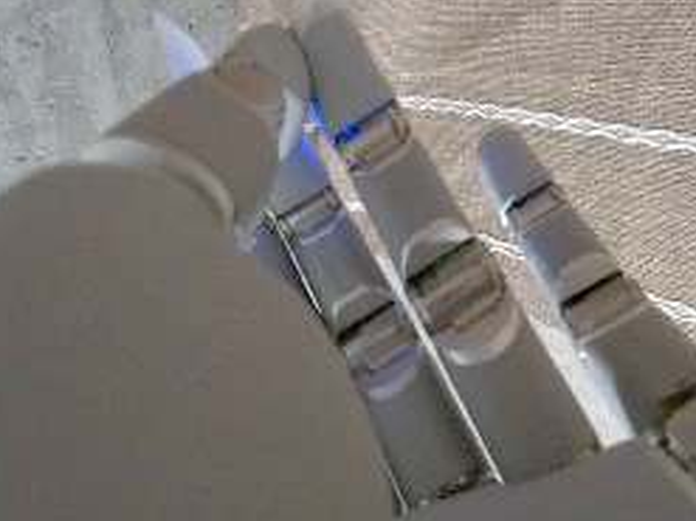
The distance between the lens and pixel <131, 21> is 28.6 inches.
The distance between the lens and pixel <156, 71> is 29.8 inches.
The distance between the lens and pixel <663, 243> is 17.0 inches.
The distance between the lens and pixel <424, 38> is 22.3 inches.
